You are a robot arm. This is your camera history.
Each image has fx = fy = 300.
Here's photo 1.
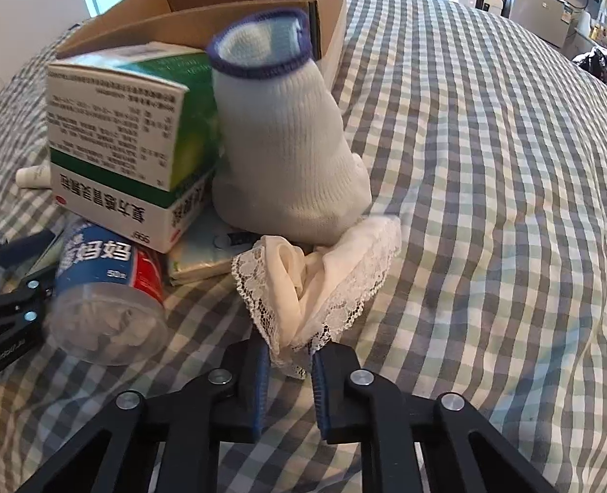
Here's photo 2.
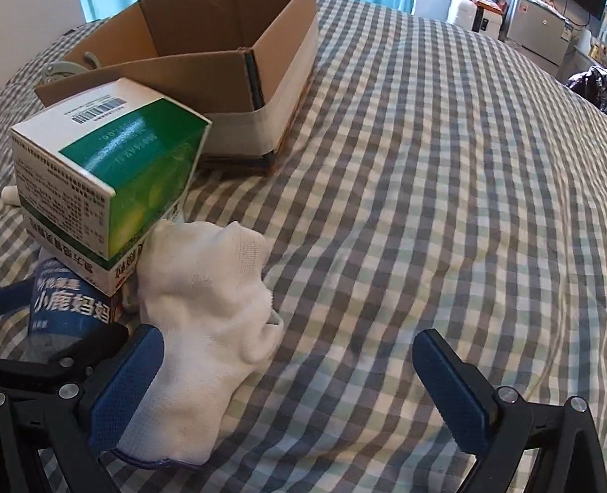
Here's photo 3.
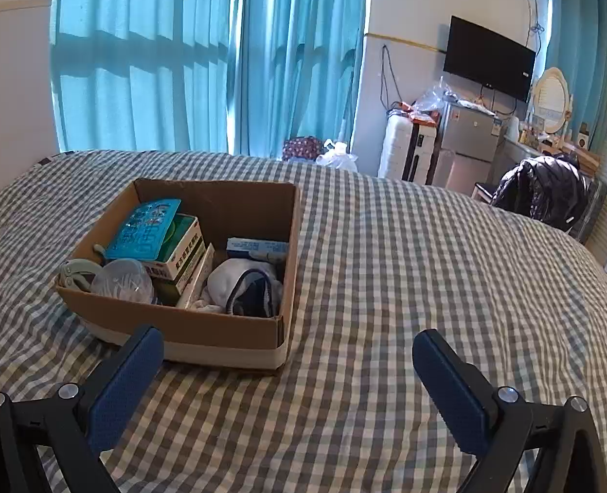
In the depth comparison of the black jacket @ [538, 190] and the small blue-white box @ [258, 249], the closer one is the small blue-white box.
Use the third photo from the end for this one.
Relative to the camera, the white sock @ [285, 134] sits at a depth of 9.2 cm.
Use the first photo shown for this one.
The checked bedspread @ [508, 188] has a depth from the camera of 17.3 cm.
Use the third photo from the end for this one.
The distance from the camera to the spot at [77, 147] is 9.4 cm.
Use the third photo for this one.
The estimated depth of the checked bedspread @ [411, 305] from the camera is 34.9 cm.
